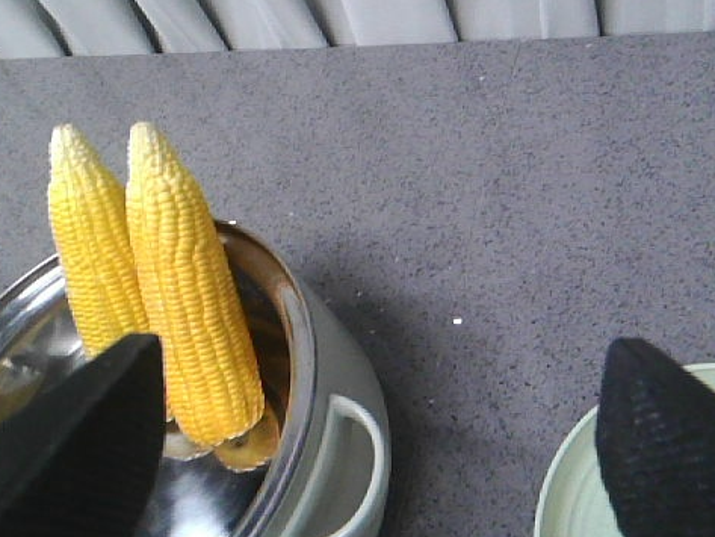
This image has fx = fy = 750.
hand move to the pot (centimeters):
left 4.0; down 16.8; forward 14.9
